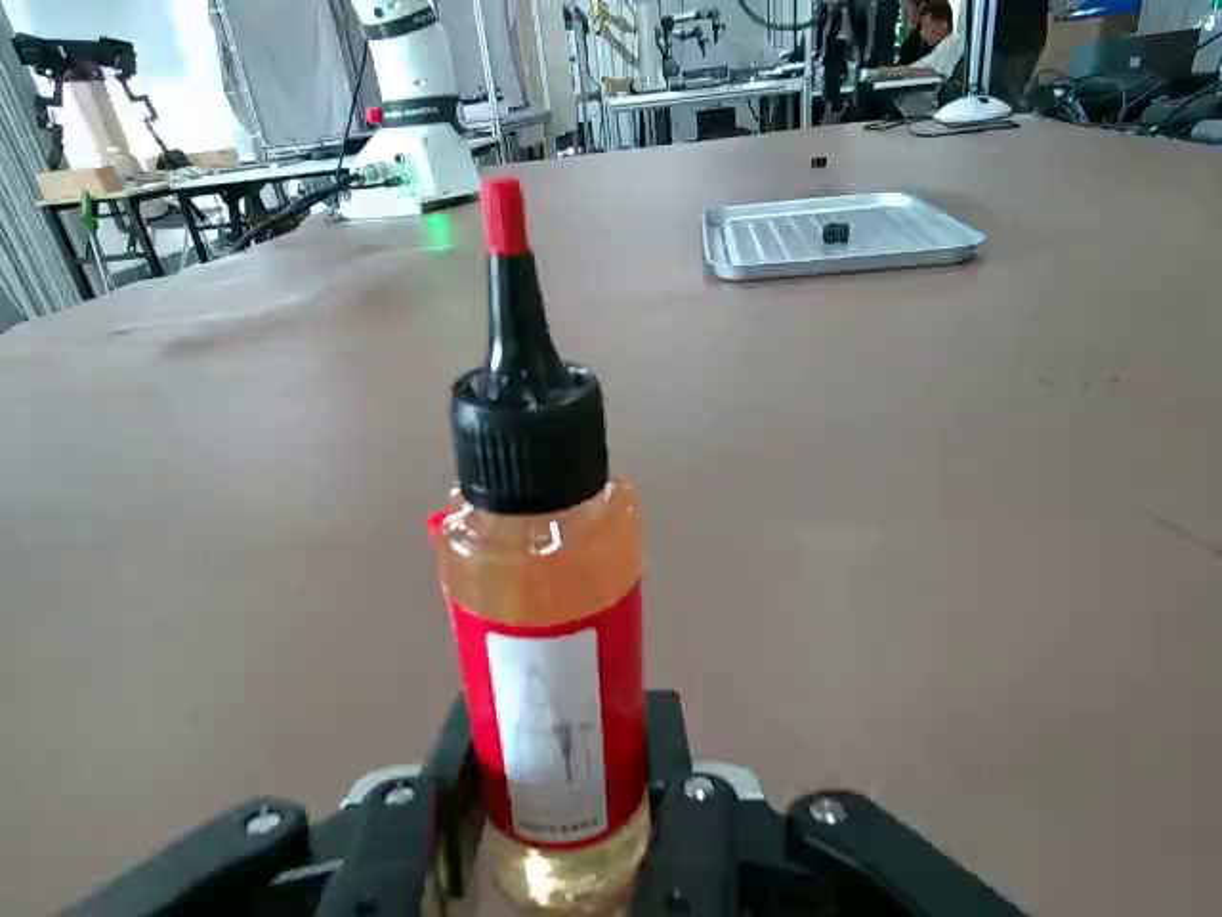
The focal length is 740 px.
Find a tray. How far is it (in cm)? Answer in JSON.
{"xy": [898, 230], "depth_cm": 61.6}
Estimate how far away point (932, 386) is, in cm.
34.2
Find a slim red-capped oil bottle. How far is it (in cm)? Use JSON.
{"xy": [541, 535], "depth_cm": 10.4}
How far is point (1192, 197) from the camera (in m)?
0.627
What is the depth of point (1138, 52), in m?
1.315
